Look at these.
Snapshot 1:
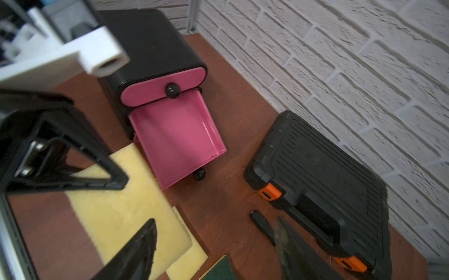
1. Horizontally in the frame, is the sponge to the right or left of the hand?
left
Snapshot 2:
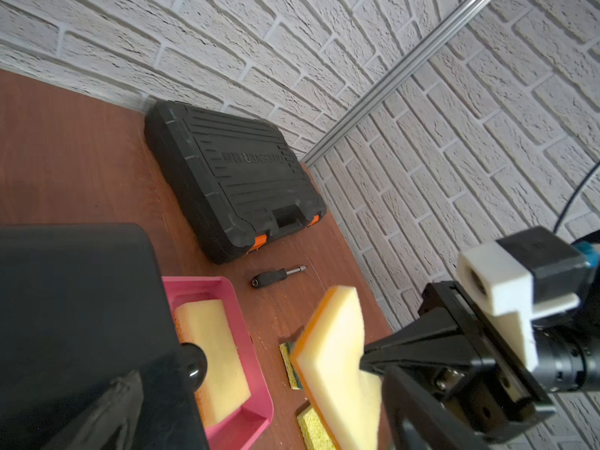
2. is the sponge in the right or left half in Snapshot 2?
left
